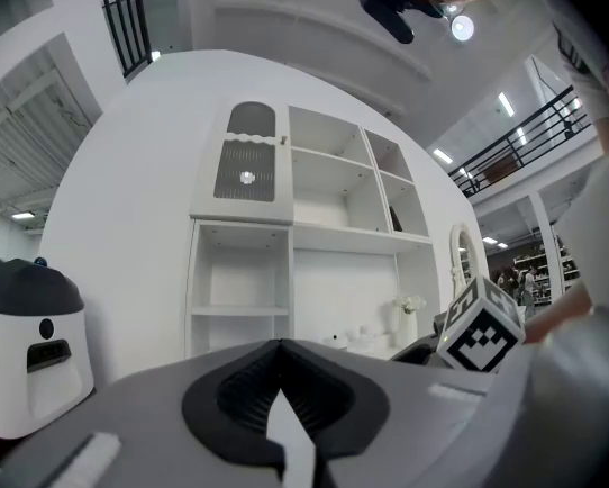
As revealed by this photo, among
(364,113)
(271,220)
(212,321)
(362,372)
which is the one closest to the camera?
(362,372)

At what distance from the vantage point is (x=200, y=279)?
0.430 metres

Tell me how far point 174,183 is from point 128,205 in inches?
9.96

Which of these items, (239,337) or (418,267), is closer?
(239,337)

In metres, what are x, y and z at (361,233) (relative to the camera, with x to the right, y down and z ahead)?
(0.198, -0.038, 0.590)

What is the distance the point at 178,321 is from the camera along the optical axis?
1.637ft

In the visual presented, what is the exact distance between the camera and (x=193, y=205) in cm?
40.3

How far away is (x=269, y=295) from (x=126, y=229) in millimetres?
714

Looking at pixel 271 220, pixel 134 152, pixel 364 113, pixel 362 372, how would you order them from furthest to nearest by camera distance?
pixel 364 113, pixel 134 152, pixel 271 220, pixel 362 372

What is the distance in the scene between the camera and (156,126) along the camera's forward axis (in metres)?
0.698

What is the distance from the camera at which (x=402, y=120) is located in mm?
4349

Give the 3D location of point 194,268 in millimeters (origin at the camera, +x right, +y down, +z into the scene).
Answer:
(-278, 60, 375)

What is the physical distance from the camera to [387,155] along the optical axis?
99.7 centimetres

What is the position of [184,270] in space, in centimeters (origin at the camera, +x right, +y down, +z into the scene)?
(-30.2, 6.4, 36.2)

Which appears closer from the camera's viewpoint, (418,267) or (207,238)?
(207,238)

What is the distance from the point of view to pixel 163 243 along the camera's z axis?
56.0 centimetres

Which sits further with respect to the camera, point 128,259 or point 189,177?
point 189,177

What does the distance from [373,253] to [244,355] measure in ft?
2.961

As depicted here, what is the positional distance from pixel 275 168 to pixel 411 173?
0.772 meters

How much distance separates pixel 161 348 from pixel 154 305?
17.4cm

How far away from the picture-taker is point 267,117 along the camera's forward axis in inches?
23.71

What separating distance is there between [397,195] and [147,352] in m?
1.421

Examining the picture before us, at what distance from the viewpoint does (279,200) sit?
1.618 feet
